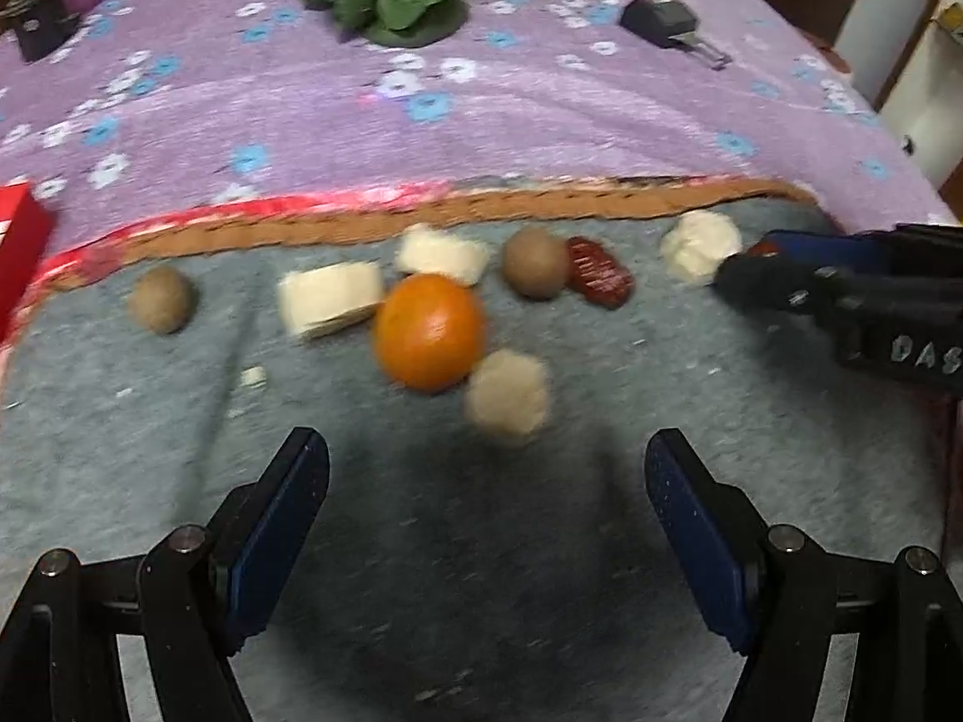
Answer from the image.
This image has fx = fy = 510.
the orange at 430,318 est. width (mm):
32
